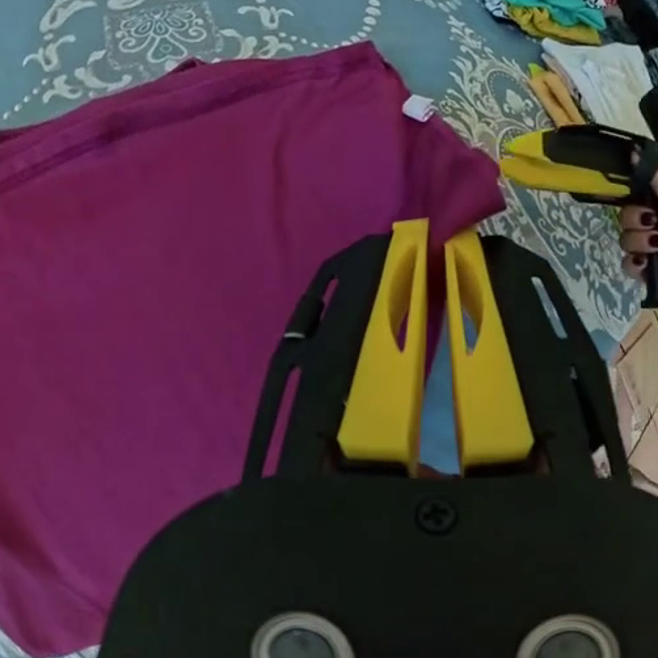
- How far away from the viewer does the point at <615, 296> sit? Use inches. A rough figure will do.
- 13 in
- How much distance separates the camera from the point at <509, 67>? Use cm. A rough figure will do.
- 35 cm
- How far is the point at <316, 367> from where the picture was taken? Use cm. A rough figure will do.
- 8 cm
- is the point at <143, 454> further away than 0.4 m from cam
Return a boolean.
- False
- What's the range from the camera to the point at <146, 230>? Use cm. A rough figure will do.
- 23 cm
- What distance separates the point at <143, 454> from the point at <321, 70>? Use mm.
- 309 mm
